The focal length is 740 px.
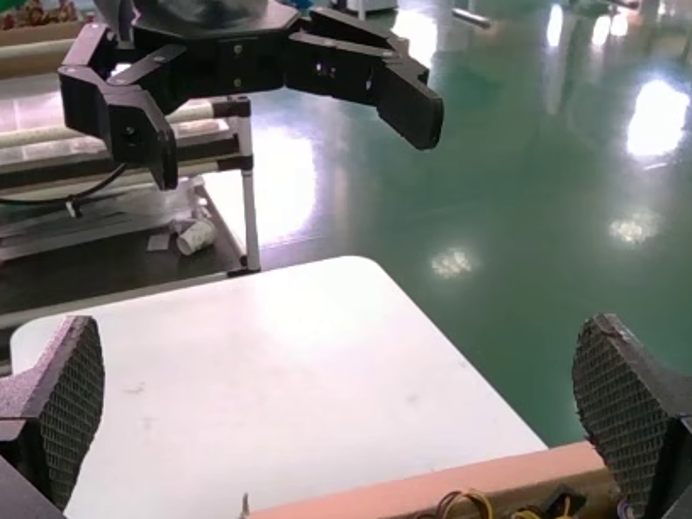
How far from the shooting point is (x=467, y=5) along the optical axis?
5.878 metres

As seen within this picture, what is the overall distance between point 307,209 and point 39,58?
1338 millimetres

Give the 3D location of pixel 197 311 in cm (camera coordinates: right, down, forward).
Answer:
(-22.5, 7.8, 109.9)

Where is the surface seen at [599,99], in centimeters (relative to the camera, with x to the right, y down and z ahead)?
(134.1, -85.1, 411.0)

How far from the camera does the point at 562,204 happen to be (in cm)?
311.1

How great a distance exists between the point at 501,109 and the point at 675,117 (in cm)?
85.1

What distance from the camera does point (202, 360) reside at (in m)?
1.001

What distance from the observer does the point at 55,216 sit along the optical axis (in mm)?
1987

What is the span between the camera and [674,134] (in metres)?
3.710

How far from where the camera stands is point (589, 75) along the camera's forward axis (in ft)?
14.539

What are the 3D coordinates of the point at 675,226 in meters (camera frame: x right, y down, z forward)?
(1.256, -0.123, 2.946)

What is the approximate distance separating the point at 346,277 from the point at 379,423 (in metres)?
0.327

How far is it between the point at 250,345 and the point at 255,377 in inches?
2.90

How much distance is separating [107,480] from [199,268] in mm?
969

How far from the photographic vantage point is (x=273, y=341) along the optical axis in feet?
3.401

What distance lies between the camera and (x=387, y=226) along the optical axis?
116.20 inches

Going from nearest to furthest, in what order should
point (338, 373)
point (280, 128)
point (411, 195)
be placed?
point (338, 373) < point (411, 195) < point (280, 128)

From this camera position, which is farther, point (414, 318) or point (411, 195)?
point (411, 195)

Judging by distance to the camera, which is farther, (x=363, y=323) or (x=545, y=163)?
(x=545, y=163)

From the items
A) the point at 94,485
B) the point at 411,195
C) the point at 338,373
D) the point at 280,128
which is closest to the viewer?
the point at 94,485

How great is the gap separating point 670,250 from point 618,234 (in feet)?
0.629

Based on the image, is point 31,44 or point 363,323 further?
point 31,44

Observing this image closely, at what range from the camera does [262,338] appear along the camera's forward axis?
1.042m
